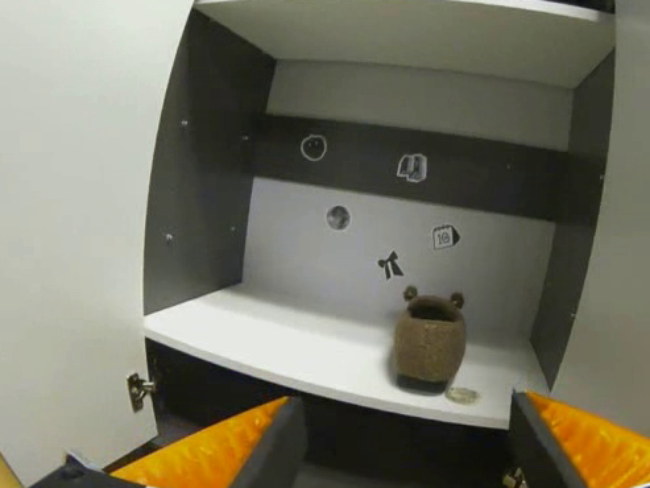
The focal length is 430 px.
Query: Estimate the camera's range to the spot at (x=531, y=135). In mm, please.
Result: ~557 millimeters.
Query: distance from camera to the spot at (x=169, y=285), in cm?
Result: ~54.8 centimeters.
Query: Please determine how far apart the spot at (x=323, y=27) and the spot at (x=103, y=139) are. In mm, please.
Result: ~312 millimeters.
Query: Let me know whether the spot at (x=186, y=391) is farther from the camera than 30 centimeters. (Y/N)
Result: Y.
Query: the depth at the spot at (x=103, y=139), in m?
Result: ~0.373 meters.
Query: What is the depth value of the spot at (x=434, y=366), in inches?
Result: ~16.5 inches.
